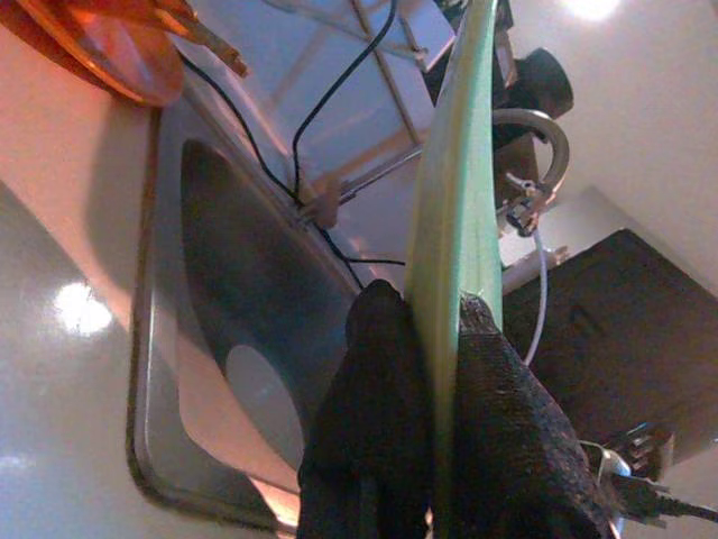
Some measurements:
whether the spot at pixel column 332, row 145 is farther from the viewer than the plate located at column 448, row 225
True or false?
True.
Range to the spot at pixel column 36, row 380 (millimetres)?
138 mm.
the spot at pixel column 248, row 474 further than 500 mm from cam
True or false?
False.
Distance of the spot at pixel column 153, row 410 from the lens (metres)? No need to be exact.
0.18 m.
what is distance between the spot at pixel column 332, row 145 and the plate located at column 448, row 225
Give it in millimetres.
581 mm.
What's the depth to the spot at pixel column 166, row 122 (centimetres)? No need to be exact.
33 cm.
